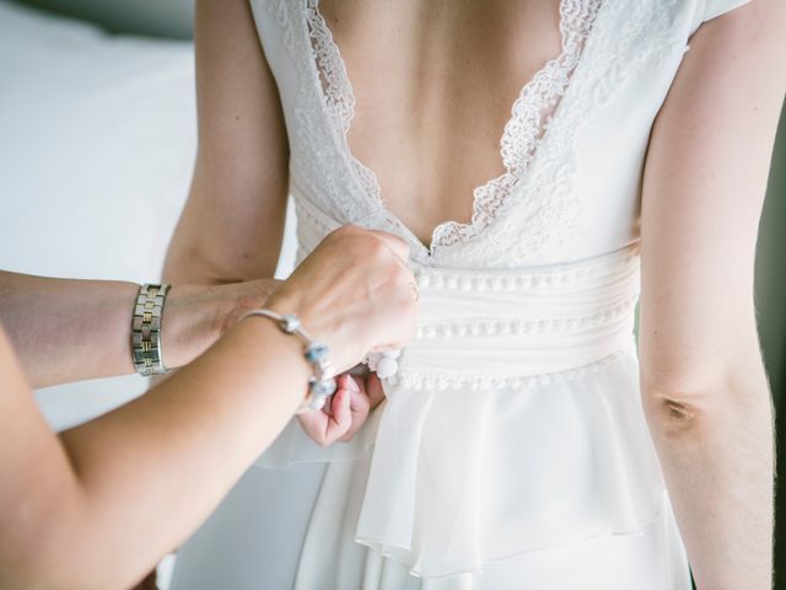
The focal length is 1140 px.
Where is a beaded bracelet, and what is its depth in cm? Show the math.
Position in the image: (311, 355)
Edges: (274, 311), (327, 400)
Size in pixels = sqrt((327 - 274)**2 + (400 - 311)**2) = 104 px
Physical size ~ 5.8 cm
Distance from the camera = focal length * physical size / size in pixels = 1140 * 5.8 / 104 = 63.6 cm
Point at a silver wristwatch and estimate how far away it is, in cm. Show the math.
Position in the image: (149, 330)
Edges: (146, 376), (150, 284)
Size in pixels = sqrt((150 - 146)**2 + (376 - 284)**2) = 92 px
Physical size ~ 6.4 cm
Distance from the camera = focal length * physical size / size in pixels = 1140 * 6.4 / 92 = 79.3 cm
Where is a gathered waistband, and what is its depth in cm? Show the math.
Position in the image: (509, 317)
Edges: (300, 256), (631, 322)
Size in pixels = sqrt((631 - 300)**2 + (322 - 256)**2) = 338 px
Physical size ~ 22.7 cm
Distance from the camera = focal length * physical size / size in pixels = 1140 * 22.7 / 338 = 76.6 cm
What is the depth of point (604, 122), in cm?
69.3
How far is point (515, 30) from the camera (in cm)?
68.7
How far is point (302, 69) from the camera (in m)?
0.76
